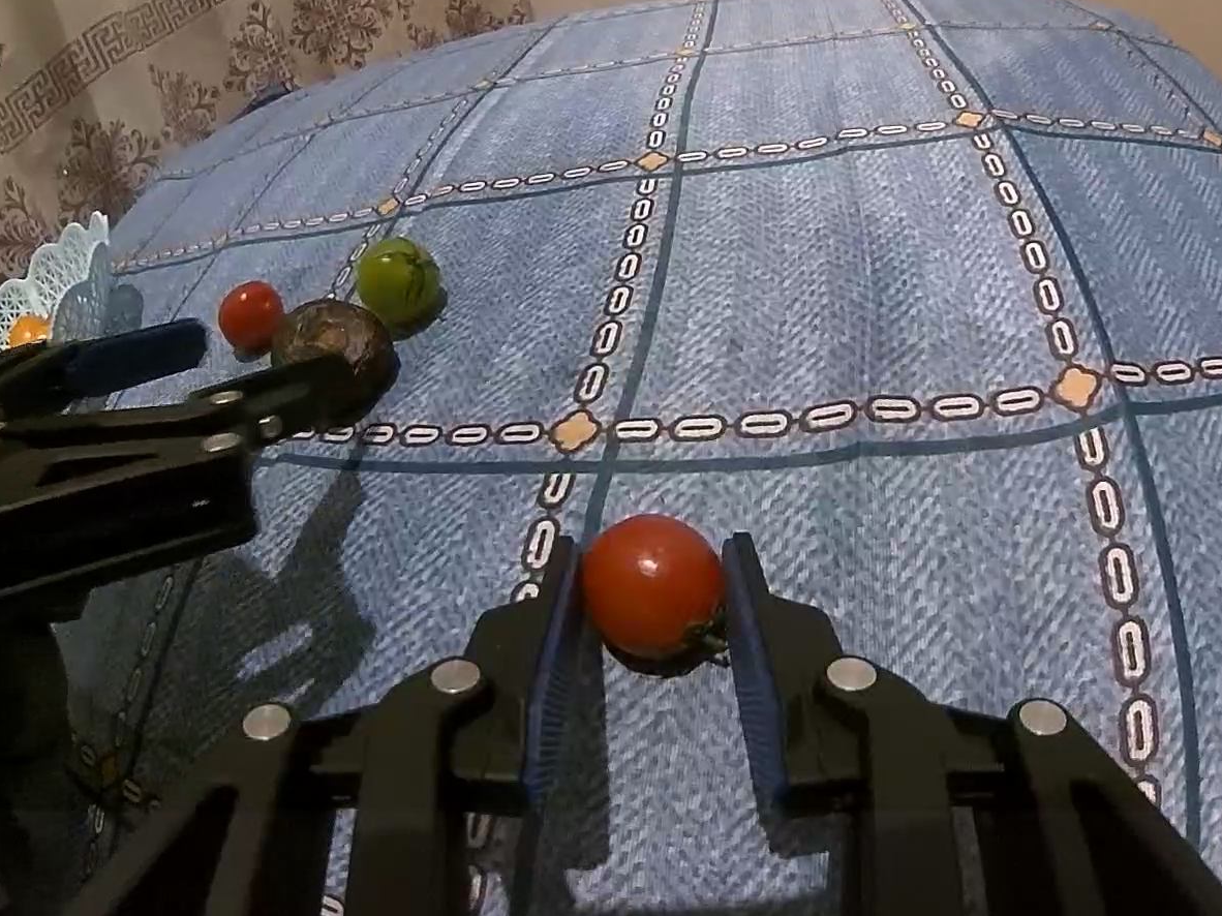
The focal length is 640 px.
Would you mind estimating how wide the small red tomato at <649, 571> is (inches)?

1.0 inches

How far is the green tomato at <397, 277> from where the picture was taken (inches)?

7.6 inches

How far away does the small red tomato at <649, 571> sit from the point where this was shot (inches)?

4.3 inches

